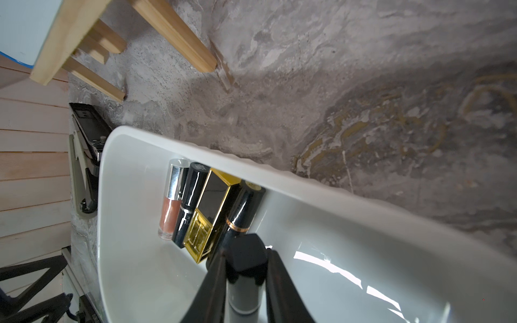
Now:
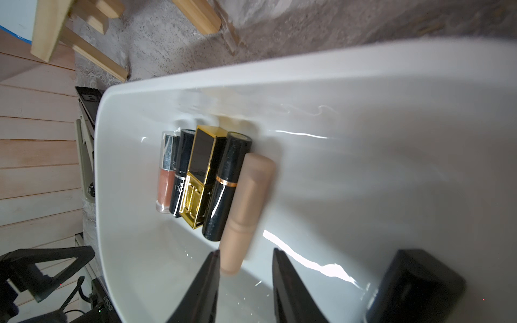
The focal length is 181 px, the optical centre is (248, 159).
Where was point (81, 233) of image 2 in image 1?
[68, 247]
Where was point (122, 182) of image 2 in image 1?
[120, 207]
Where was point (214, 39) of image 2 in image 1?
[210, 75]
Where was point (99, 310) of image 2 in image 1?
out of view
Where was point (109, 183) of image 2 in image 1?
[107, 209]
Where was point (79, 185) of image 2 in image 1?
[68, 197]
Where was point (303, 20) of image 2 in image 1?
[289, 72]
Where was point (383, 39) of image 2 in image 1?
[354, 99]
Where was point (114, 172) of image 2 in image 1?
[113, 198]
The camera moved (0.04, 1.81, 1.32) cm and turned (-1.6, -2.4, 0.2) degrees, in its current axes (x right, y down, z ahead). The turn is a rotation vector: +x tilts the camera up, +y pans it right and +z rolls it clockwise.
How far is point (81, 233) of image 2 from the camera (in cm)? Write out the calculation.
Same point in image 1: (68, 247)
Lens distortion: small, but non-square pixels can throw off triangulation
Depth ≈ 56.1 cm
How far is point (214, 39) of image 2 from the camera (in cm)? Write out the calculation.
Same point in image 1: (210, 75)
Lens distortion: small, but non-square pixels can throw off triangulation
Depth ≈ 15.2 cm
